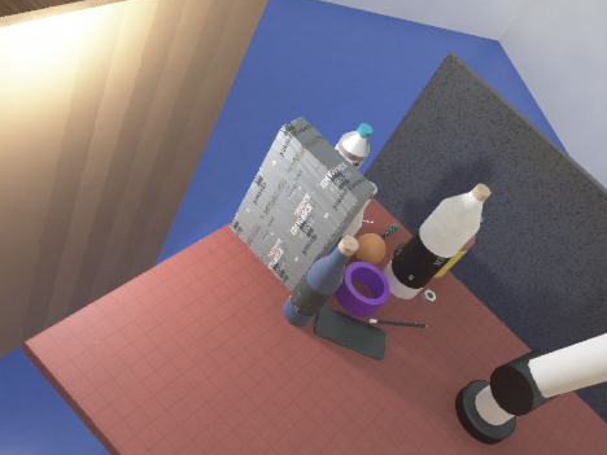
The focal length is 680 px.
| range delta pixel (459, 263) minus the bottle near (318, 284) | 2.4 feet. |
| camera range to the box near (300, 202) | 3.9 feet. |
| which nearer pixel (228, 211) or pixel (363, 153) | Pixel (363, 153). |
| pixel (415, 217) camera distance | 6.4 feet. |
